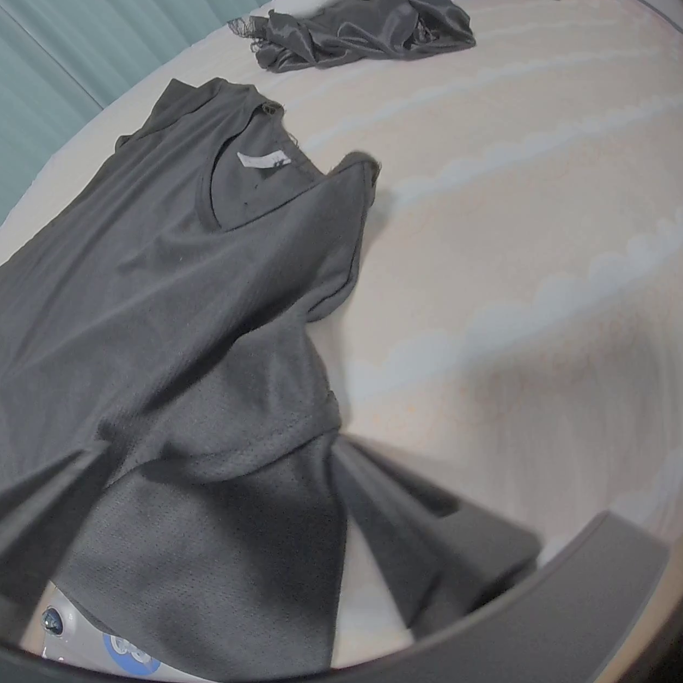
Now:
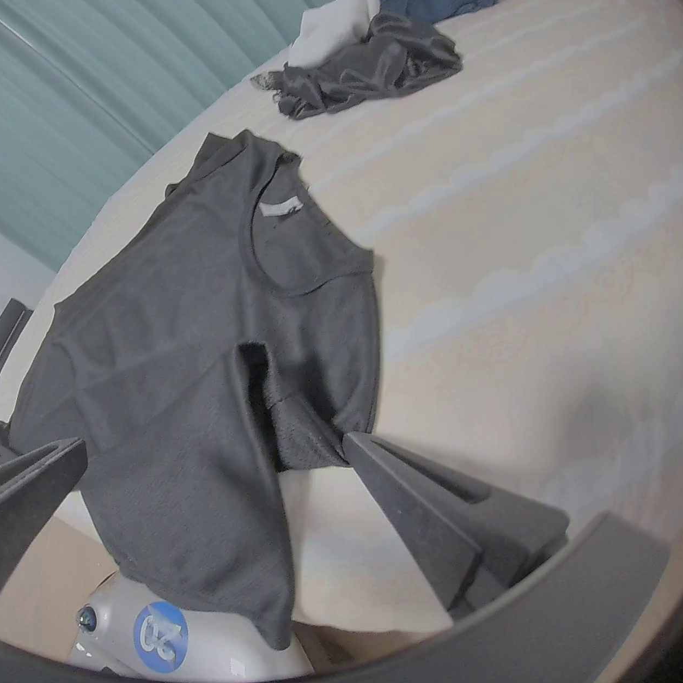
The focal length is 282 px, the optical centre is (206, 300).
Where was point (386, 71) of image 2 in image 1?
[394, 30]
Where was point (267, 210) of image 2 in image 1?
[246, 162]
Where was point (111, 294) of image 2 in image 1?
[48, 262]
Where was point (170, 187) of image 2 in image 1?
[122, 138]
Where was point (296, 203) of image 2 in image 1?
[282, 157]
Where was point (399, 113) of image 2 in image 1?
[407, 75]
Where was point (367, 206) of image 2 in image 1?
[383, 169]
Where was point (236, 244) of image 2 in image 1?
[205, 204]
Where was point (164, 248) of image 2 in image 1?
[112, 208]
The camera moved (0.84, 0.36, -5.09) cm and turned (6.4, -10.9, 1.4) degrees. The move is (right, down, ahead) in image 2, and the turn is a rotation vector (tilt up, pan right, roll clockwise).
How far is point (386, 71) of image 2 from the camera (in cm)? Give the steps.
Same point in image 1: (394, 30)
Lens distortion: too large to triangulate
Depth by eye ≈ 19.1 cm
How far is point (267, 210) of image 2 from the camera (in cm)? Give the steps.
Same point in image 1: (246, 162)
Lens distortion: too large to triangulate
Depth by eye ≈ 23.2 cm
